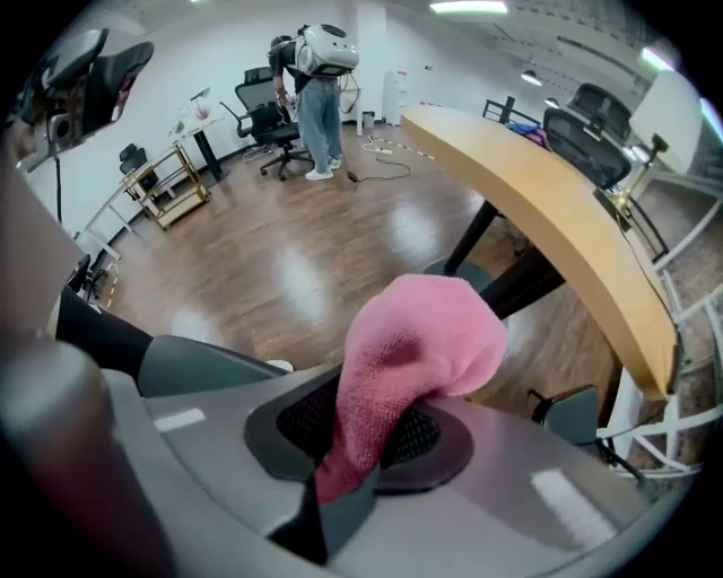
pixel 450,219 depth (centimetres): 113
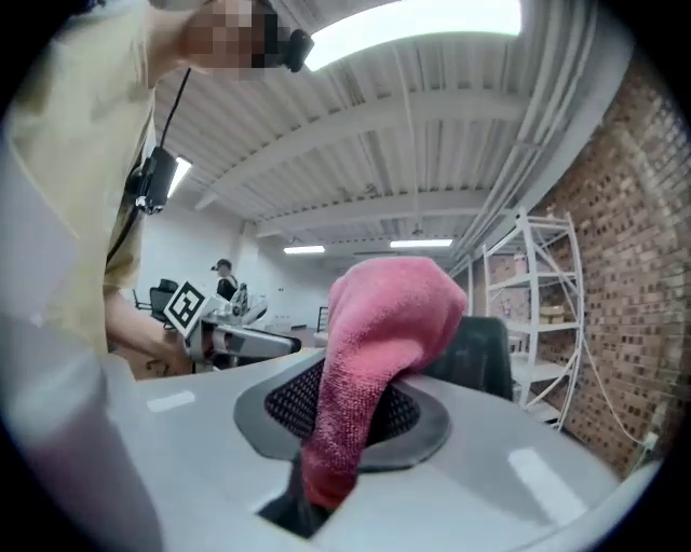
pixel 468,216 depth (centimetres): 271
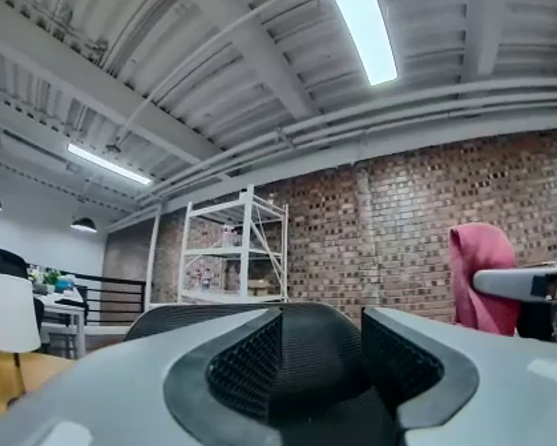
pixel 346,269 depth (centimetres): 174
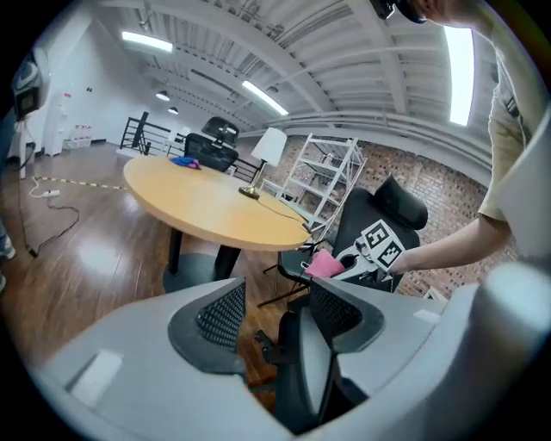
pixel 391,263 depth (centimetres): 21
